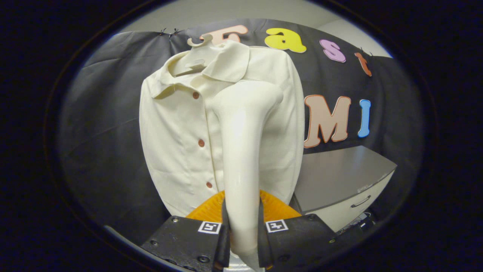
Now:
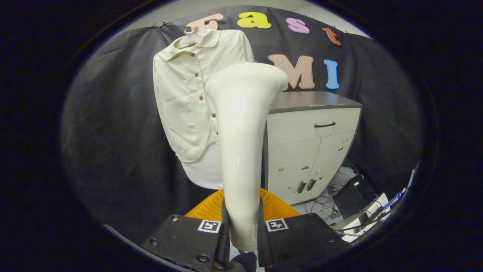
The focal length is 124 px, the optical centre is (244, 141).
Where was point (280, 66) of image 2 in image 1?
[316, 113]
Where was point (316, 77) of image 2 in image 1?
[349, 125]
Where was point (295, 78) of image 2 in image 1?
[330, 129]
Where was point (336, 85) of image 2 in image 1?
[367, 132]
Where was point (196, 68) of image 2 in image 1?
[202, 128]
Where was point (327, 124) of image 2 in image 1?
[363, 204]
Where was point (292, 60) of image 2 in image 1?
[329, 104]
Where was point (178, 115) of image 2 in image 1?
[175, 192]
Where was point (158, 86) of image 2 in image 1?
[144, 140]
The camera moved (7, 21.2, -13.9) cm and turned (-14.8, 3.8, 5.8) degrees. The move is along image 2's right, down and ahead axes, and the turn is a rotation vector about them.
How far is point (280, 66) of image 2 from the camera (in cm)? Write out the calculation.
Match in image 1: (316, 113)
Lens distortion: too large to triangulate
Estimated depth ≈ 62.3 cm
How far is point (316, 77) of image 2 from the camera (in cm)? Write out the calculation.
Match in image 1: (349, 125)
Lens distortion: too large to triangulate
Estimated depth ≈ 65.1 cm
